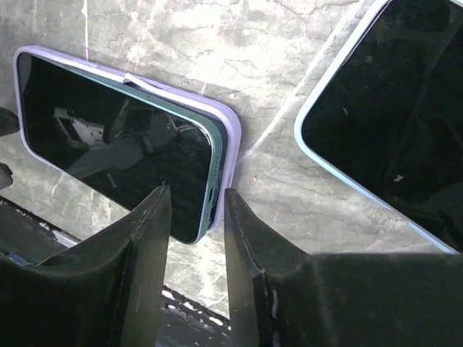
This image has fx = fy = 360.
Distance from the claw tips to the phone located at column 423, row 118 is estimated at 9.0 cm.
Along where the gripper points, the separation between its tips and the lilac case located at column 214, row 109 is 4.0 cm.
The lateral move that lines the hand up with the lilac case located at column 214, row 109 is 0.8 cm to the right.
